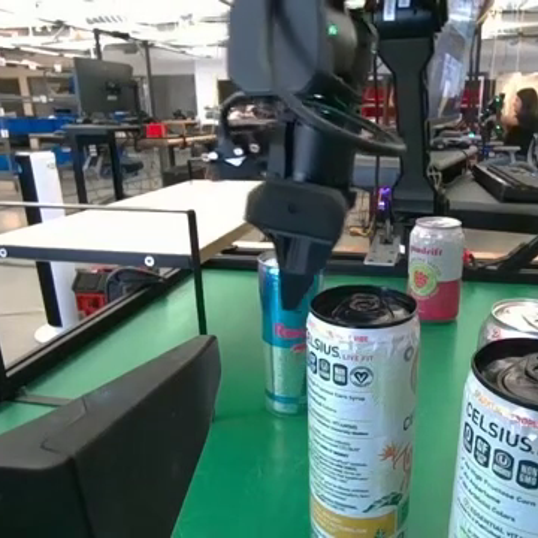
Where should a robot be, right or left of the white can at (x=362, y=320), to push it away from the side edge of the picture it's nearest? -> right
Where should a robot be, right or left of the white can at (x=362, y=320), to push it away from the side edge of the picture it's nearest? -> right
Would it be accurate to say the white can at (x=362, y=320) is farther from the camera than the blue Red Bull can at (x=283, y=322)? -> no
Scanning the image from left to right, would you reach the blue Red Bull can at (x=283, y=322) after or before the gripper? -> before
